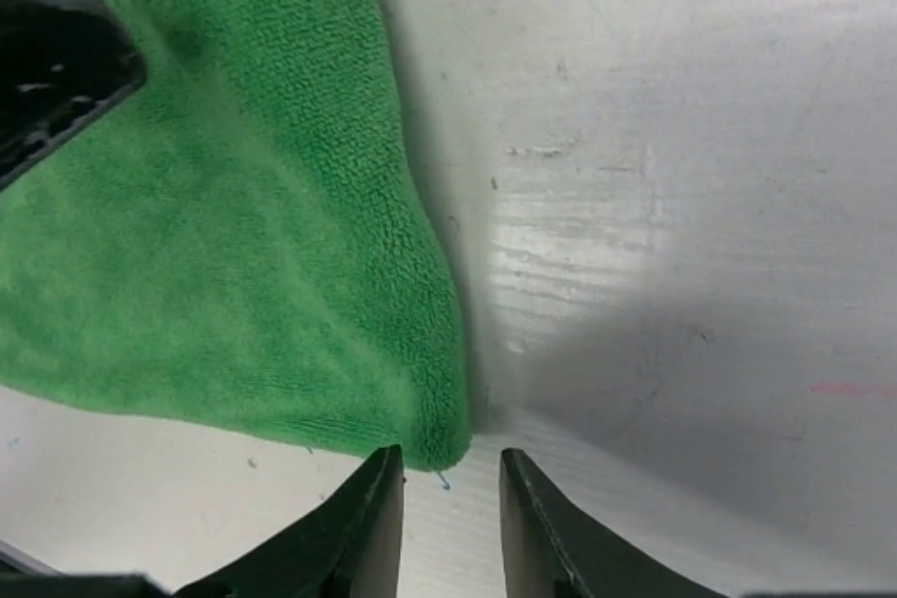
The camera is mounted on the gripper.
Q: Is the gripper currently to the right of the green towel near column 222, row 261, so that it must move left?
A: Yes
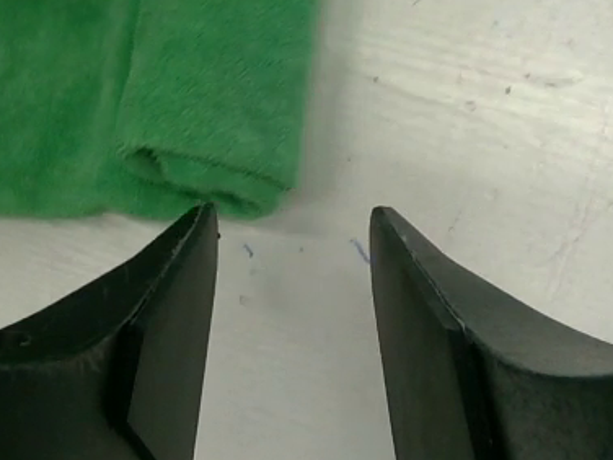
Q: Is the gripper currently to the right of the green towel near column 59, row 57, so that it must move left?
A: Yes
